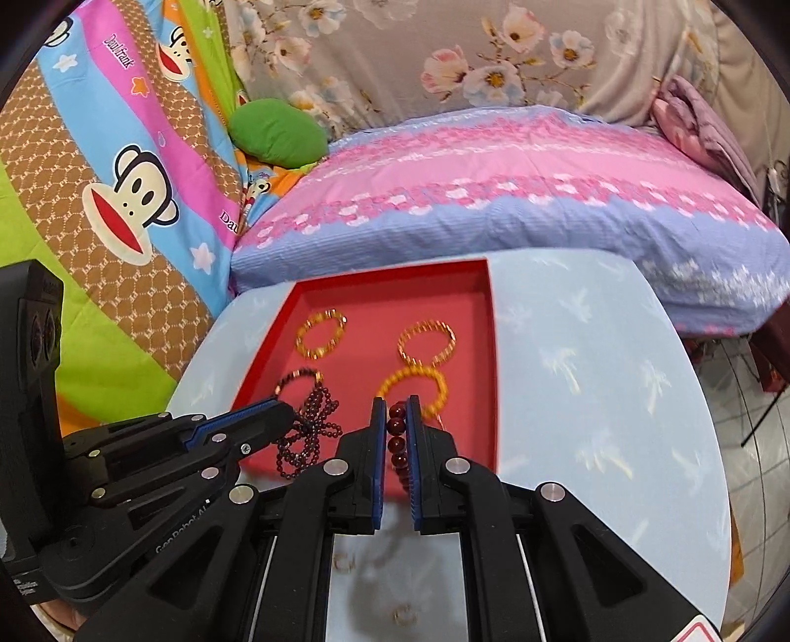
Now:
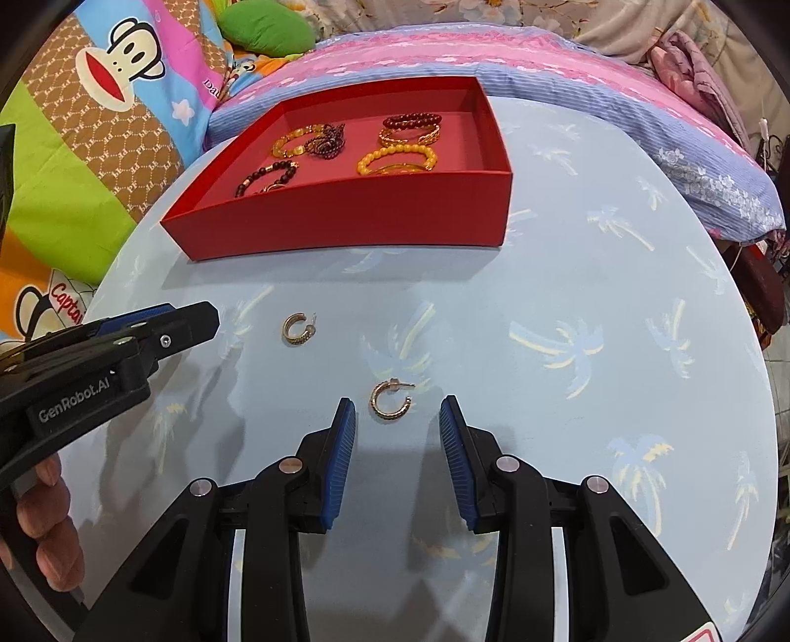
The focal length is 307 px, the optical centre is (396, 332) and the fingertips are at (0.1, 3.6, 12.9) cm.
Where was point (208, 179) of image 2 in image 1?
[252, 382]
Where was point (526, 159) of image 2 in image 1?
[532, 378]
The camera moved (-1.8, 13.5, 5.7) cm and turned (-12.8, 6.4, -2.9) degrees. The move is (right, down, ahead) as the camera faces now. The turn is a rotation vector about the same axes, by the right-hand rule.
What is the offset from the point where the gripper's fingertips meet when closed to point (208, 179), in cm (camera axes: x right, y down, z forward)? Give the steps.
Same point in image 1: (252, 382)
Lens distortion: too large to triangulate
Depth ≈ 21.0 cm
Right of the camera ≈ -16.7 cm
Down from the camera ≈ -13.7 cm
Offset = (right, down, depth) - fingertips = (-16.7, -13.7, 21.0) - (0.1, 3.6, 12.9) = (-16.8, -17.3, 8.1) cm
Would the fingertips close on that exact spot? no
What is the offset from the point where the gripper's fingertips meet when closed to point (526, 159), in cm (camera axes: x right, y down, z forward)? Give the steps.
Same point in image 1: (532, 378)
Lens distortion: too large to triangulate
Depth ≈ 21.5 cm
Right of the camera ≈ 11.1 cm
Down from the camera ≈ -14.8 cm
Offset = (right, down, depth) - fingertips = (11.1, -14.8, 21.5) - (0.1, 3.6, 12.9) = (11.0, -18.4, 8.6) cm
Would the fingertips close on that exact spot? no
